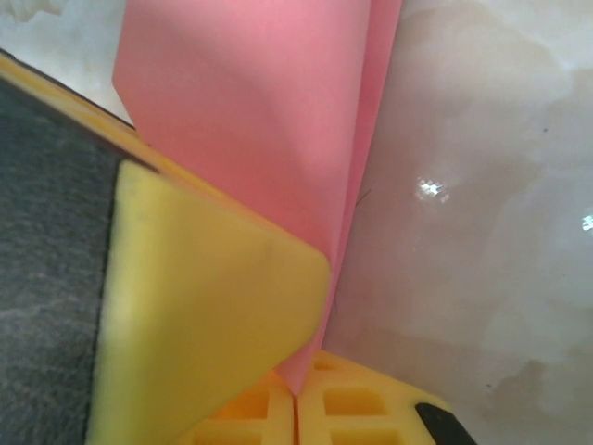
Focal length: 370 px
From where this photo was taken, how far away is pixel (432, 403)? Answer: Roughly 6.3 cm
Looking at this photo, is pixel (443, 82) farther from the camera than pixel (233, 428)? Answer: Yes
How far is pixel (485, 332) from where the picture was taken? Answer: Roughly 8.7 cm
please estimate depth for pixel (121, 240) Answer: Roughly 3.5 cm
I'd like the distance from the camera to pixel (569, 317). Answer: Roughly 7.9 cm
